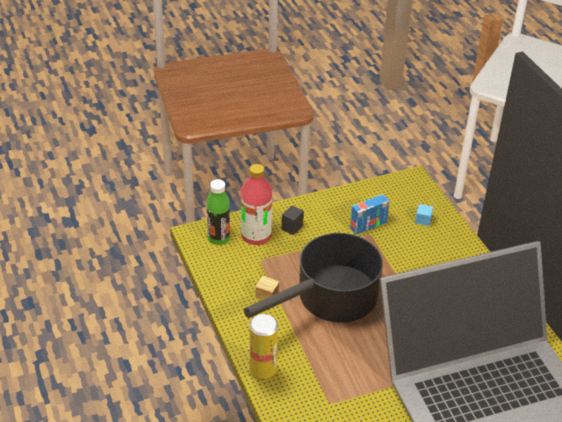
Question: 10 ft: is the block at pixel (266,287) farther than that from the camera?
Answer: no

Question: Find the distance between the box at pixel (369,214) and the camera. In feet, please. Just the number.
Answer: 7.2

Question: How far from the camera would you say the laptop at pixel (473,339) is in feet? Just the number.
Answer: 6.4

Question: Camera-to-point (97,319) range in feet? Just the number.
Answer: 10.0

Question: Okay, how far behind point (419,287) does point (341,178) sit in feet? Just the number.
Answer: 5.6

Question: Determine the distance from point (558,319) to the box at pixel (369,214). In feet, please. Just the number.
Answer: 1.9

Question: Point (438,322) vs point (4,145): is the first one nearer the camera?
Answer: yes

